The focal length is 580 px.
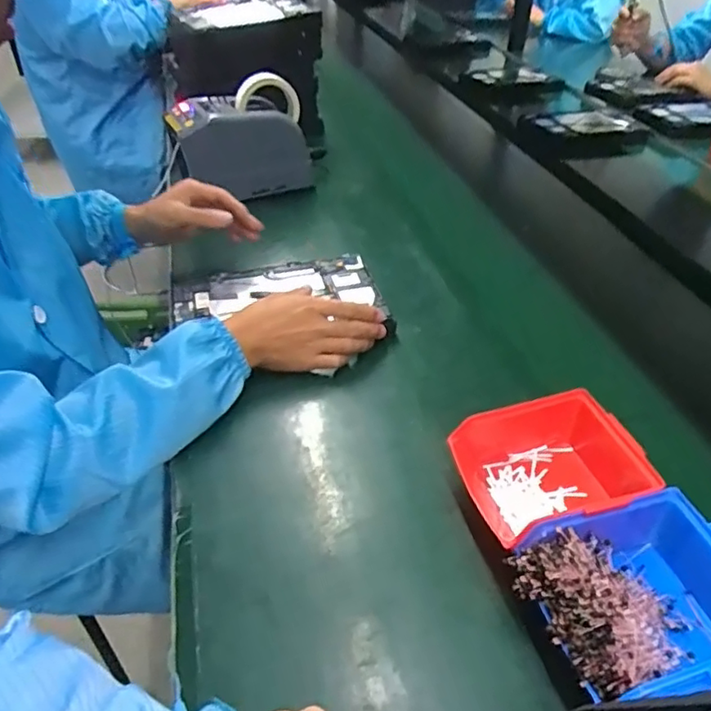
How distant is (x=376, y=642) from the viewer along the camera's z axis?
1.363 feet

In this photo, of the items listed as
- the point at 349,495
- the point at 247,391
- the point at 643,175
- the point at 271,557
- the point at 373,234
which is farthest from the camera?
the point at 643,175

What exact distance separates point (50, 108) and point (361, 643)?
178.8 cm

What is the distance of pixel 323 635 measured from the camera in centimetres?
41.7

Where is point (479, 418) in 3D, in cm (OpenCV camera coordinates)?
(10.8, 5.6, 49.7)

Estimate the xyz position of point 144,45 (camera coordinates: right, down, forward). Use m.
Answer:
(-0.514, -0.757, 1.470)

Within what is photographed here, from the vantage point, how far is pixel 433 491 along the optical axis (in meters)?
0.513

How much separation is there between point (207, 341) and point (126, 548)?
307 mm

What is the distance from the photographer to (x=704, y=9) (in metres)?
1.567

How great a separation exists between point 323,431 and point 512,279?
18.14 inches

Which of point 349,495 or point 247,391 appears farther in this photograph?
point 247,391

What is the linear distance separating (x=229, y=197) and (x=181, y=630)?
1.690 feet

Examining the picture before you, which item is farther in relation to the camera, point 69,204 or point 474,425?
point 69,204

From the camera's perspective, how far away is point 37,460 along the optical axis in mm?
486

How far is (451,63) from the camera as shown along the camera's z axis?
1.975m

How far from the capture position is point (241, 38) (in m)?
1.040

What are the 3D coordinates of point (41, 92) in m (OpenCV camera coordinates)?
(-0.880, -0.735, 1.695)

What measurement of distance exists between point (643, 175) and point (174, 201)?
1.491 m

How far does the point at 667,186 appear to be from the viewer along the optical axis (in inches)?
67.62

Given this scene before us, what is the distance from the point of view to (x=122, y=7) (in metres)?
1.472

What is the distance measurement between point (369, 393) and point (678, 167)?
1532 millimetres

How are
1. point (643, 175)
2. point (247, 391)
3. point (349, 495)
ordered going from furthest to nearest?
point (643, 175) → point (247, 391) → point (349, 495)

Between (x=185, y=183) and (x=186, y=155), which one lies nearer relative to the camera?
(x=185, y=183)
